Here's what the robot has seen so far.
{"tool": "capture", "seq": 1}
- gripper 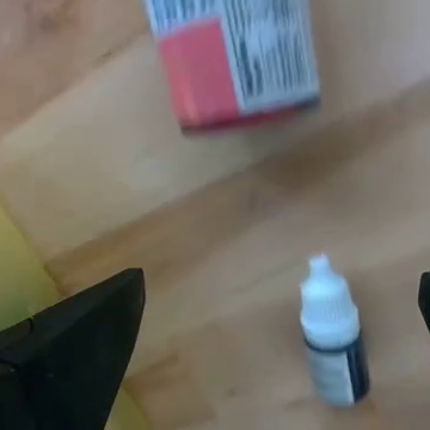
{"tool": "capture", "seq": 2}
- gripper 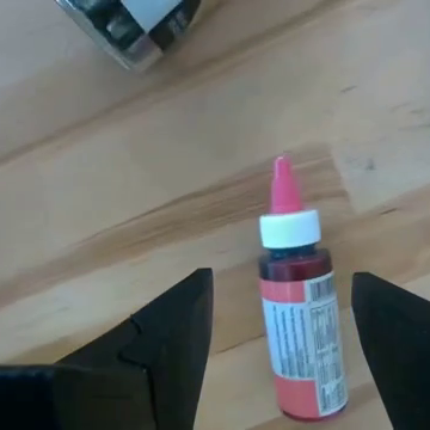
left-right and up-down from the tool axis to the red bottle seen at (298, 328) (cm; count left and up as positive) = (-1.2, -5.0)
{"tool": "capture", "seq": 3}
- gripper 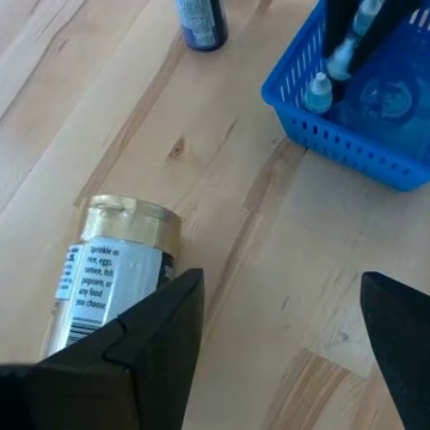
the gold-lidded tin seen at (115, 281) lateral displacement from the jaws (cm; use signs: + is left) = 7.6
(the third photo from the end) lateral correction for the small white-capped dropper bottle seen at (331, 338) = right
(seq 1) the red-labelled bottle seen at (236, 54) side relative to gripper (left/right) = left
